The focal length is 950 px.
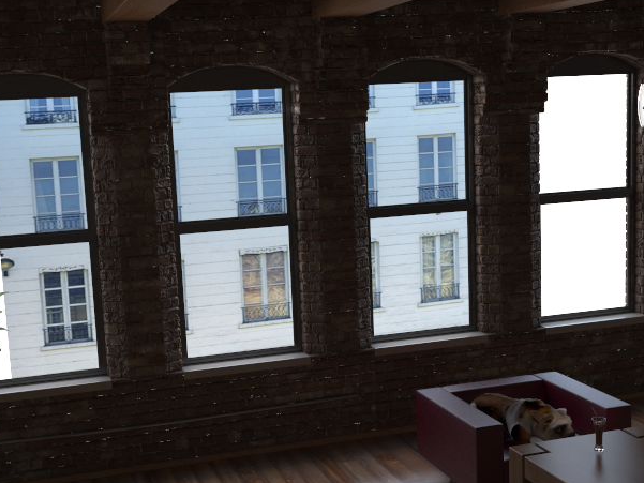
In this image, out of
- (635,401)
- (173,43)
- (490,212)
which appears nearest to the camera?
(173,43)

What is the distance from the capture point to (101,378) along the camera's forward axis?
262 inches

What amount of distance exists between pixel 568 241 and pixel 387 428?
84.5 inches

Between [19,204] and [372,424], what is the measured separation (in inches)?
121

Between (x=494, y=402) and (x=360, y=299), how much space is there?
1.44 meters

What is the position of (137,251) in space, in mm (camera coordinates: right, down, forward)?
(-1282, 67, 6543)

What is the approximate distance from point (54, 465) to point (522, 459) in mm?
3240

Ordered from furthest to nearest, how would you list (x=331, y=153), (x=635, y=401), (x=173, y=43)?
1. (x=635, y=401)
2. (x=331, y=153)
3. (x=173, y=43)

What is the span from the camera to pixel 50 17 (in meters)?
6.14

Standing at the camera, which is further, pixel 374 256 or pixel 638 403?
pixel 638 403

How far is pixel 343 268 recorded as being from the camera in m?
7.05

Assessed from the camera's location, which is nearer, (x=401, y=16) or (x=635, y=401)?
(x=401, y=16)

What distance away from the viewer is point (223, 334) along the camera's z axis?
6.99 m

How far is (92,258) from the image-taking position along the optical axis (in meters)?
6.61

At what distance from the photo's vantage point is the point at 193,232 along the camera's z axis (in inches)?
269

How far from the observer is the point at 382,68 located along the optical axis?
6921 mm

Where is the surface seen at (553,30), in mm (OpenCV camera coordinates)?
(1755, -1604, 7331)

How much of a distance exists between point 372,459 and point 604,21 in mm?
3795

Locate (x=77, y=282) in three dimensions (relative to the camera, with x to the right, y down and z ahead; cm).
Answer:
(-172, 29, 661)

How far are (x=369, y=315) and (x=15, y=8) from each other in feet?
10.9

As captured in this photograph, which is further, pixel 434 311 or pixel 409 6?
pixel 434 311

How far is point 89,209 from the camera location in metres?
6.59

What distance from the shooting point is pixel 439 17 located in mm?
7022
